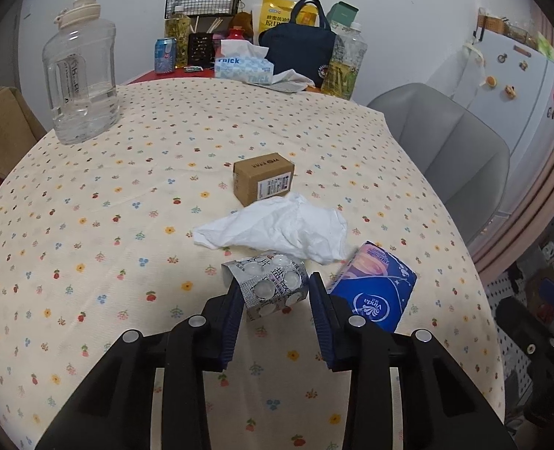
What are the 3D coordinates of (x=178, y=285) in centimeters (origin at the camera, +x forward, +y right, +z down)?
(13.4, -6.4, 3.9)

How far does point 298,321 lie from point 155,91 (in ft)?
1.605

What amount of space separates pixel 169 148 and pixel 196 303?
0.609 feet

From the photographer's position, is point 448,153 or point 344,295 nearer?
point 344,295

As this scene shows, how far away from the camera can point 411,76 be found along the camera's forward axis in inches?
30.91

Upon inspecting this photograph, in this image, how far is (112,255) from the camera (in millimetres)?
134

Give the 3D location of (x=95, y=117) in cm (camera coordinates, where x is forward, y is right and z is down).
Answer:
(21.6, -25.8, -15.2)

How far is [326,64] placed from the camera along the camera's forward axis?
1.673 ft

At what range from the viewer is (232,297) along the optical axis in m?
0.095

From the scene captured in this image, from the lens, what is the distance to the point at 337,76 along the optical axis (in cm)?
48.1

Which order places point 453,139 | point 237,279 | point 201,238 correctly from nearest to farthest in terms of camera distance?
point 237,279 → point 201,238 → point 453,139

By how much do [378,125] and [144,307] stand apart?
53.5cm

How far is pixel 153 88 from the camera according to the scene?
1.253 feet

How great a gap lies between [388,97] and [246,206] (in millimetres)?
622

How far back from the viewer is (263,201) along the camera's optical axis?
0.173 meters

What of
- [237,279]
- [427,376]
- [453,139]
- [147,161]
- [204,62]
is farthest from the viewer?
[204,62]

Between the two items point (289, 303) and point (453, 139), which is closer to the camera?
point (289, 303)

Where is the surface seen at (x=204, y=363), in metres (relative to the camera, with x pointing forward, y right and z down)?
(0.063, -0.024, 0.047)

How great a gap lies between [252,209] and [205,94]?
337 mm

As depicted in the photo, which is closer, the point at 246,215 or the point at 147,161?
the point at 246,215

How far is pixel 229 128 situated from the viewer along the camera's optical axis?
0.279 metres

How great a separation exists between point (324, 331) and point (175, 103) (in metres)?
0.401

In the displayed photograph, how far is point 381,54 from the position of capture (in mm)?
723
